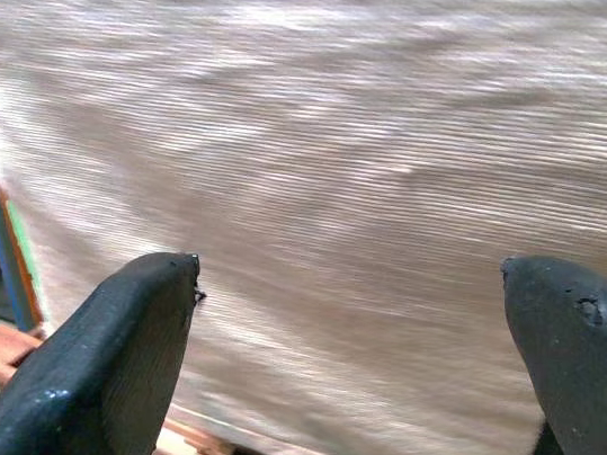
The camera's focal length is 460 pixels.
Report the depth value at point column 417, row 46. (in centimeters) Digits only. 12.2
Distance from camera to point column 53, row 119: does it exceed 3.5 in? Yes.
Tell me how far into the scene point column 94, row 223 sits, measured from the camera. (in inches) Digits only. 9.0
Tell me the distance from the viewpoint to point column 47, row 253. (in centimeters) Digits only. 26.1
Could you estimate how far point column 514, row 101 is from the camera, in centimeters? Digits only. 11.7
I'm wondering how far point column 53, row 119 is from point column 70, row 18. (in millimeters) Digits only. 53
